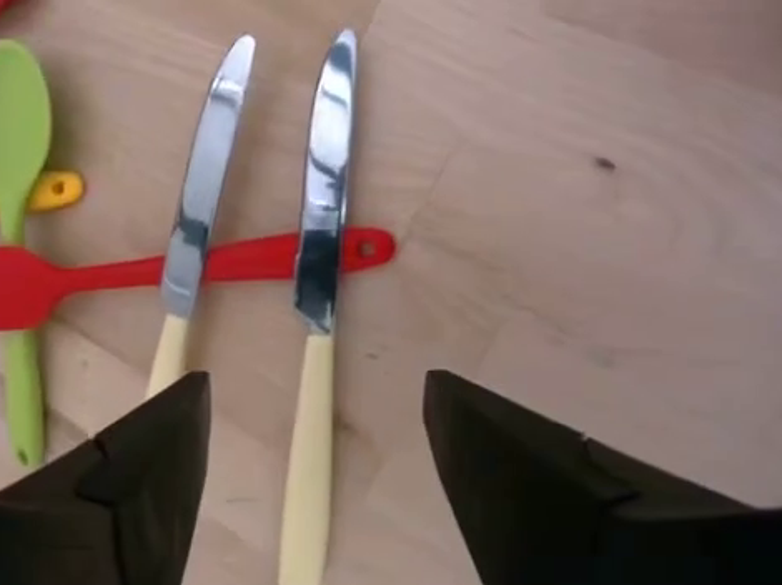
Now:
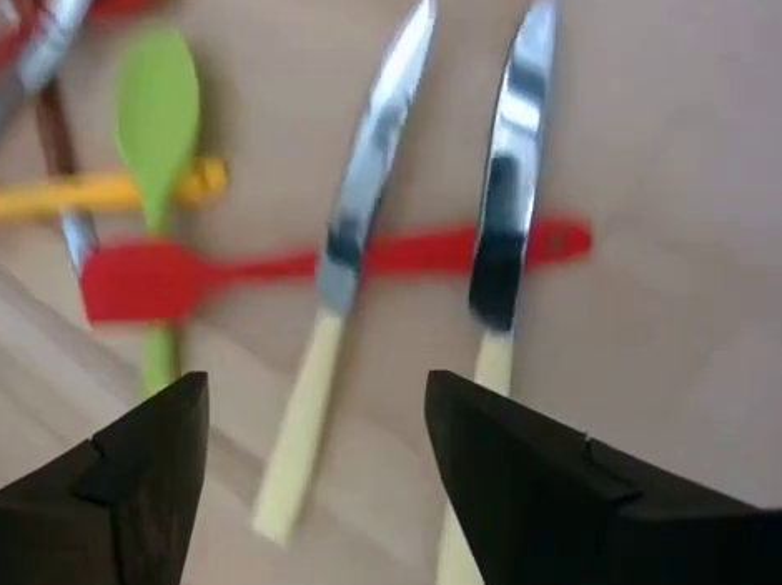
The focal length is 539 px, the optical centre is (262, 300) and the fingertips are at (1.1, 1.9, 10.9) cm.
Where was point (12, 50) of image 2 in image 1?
out of view
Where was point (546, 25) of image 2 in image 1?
[346, 53]
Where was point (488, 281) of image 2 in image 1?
[311, 285]
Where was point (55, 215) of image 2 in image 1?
out of view
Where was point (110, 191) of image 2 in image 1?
out of view
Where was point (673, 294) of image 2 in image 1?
[458, 294]
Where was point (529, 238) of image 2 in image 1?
[343, 246]
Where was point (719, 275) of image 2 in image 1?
[492, 276]
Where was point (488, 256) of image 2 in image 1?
[309, 262]
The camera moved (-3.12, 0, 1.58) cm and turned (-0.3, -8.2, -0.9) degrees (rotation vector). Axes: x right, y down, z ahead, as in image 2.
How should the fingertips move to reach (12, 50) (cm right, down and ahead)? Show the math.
Match in image 1: out of view, so can't triangulate
Estimated depth: about 27.7 cm
Right of the camera: about -13.0 cm
Down from the camera: about -13.0 cm
From the fingertips = (right, down, depth) - fingertips = (-13.0, -13.0, 27.7) - (1.1, 1.9, 10.9) = (-14.1, -14.9, 16.8) cm
Between the fingers? no
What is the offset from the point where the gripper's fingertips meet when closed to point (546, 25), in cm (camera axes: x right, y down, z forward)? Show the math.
Match in image 1: (346, 53)
Lens distortion: small
Without the rotation = (346, 53) rotated by (0.3, 8.2, 0.9) degrees = (432, 43)
Disparity in x = 432 - 546 = -114 px
Pixels from centre = 432 - 262 = 170 px
Depth = (focal length * move right - pixels from centre * move ahead) / disparity = (539 * (-3.12) - 170 * 1.58) / (-114) = (-1681.68 - 268.6) / (-114) = -1950.28 / (-114) = 17.1 cm
Right of the camera = (x - centre x) * depth / focal length = (546 - 262) * 17.1 / 539 = 9.0 cm
Down from the camera = (y - centre y) * depth / focal length = (25 - 300) * 17.1 / 539 = -8.7 cm
From the fingertips = (right, down, depth) - fingertips = (9.0, -8.7, 17.1) - (1.1, 1.9, 10.9) = (7.9, -10.6, 6.2) cm
Between the fingers? no
